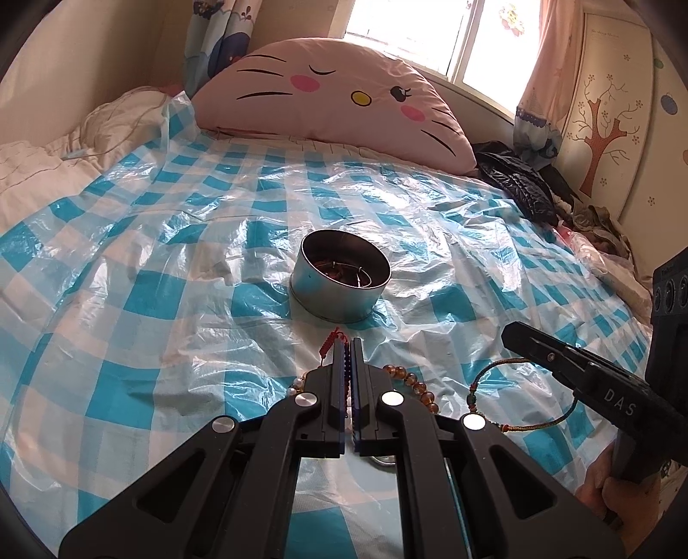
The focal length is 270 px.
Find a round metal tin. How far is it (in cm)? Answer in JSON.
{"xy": [340, 296], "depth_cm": 24.2}
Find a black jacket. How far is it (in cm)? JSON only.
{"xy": [520, 184], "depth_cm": 83.7}
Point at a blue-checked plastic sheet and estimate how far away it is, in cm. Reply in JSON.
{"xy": [129, 300], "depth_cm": 19.2}
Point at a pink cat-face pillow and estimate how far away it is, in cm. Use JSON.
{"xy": [336, 94], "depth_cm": 72.1}
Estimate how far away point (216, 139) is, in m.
0.67
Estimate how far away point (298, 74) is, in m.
0.67
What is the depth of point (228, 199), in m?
0.40
